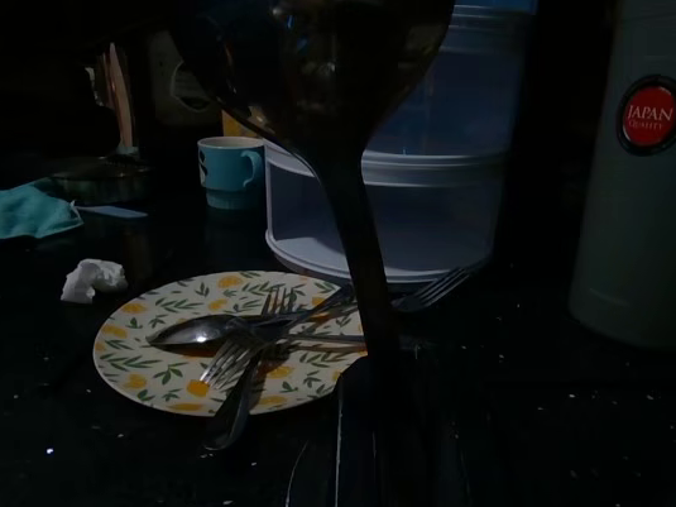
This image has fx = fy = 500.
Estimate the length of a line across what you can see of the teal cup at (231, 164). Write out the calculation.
Real size ≈ 9.6 cm
Edges: (231, 137), (231, 209)
Size in pixels = 209 - 137 = 72 px
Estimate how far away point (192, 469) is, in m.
0.249
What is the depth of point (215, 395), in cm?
29.6
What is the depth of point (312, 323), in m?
0.374
